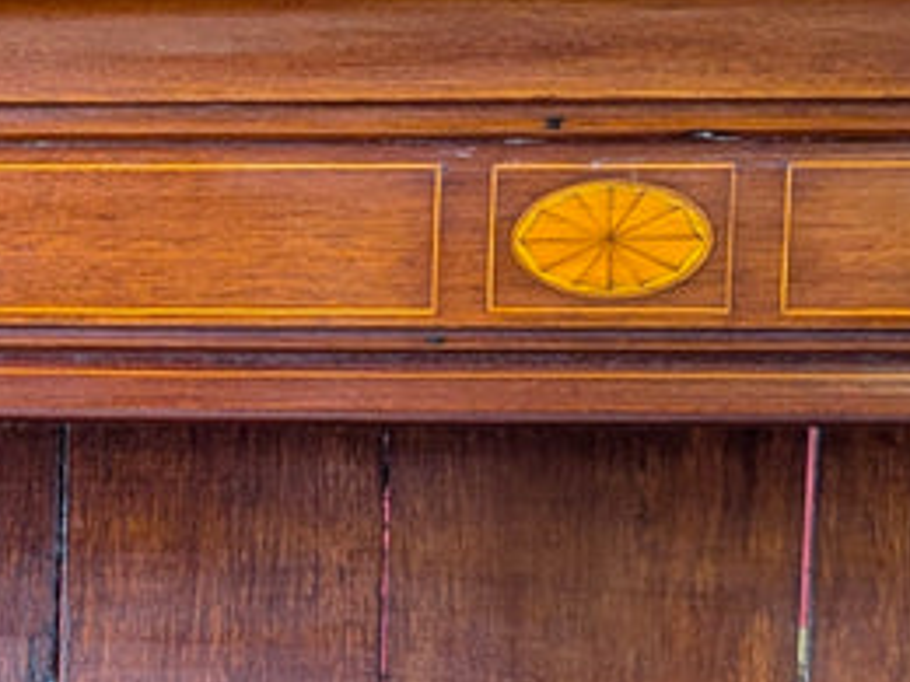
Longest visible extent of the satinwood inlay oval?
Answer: About 0.3 ft.
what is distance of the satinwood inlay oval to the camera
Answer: About 4.7 ft.
